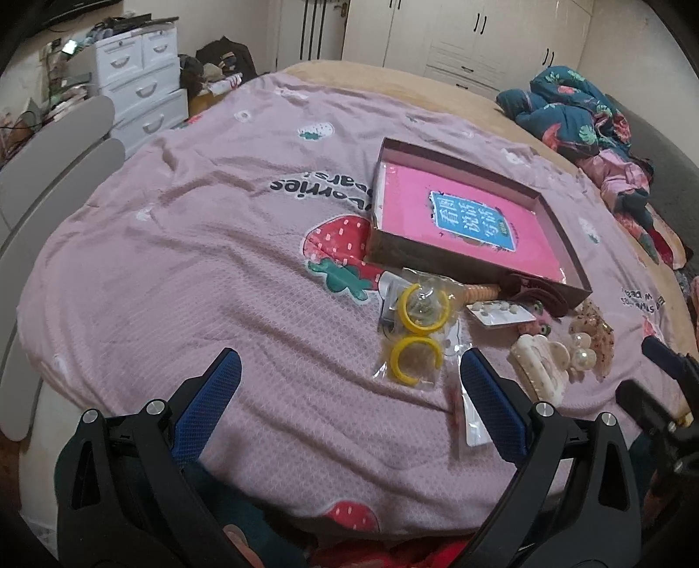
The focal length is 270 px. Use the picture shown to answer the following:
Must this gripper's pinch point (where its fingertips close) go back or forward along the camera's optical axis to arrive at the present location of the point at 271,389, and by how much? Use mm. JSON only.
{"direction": "forward", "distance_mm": 36}

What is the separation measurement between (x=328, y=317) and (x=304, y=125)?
1.217ft

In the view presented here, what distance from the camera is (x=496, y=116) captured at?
3.176 feet

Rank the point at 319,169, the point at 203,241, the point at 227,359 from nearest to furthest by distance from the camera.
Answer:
the point at 227,359 < the point at 203,241 < the point at 319,169

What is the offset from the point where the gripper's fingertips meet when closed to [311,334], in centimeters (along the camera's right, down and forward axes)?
(-2.8, 0.7, 6.5)

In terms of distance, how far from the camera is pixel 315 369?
180 millimetres

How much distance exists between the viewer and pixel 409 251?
239mm

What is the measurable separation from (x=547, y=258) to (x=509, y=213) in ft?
0.315

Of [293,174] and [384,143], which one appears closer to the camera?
[293,174]

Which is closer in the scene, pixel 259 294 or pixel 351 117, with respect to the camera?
pixel 259 294

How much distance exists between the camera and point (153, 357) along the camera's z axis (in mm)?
157

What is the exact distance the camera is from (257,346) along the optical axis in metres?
0.184

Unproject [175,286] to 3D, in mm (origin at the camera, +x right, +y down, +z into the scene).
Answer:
(-150, 7, 198)

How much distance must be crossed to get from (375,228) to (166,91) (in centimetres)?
143.3

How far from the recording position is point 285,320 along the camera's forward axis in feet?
0.653

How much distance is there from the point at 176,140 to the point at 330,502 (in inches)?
19.68

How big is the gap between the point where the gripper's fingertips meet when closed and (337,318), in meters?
0.076

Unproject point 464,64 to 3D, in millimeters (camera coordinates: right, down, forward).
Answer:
(1091, -2035, 1767)

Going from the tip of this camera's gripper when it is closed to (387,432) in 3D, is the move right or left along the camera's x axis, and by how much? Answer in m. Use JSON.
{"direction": "right", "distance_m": 0.026}

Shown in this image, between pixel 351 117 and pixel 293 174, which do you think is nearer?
pixel 293 174

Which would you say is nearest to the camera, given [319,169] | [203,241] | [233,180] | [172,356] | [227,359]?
[227,359]

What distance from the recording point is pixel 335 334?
0.651ft

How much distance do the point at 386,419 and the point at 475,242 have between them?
238 millimetres

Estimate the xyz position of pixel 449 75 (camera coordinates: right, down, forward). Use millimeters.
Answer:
(965, -1946, 1905)

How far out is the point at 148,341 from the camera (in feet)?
0.534

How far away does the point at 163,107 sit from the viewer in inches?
34.75

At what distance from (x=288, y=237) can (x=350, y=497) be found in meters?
0.228
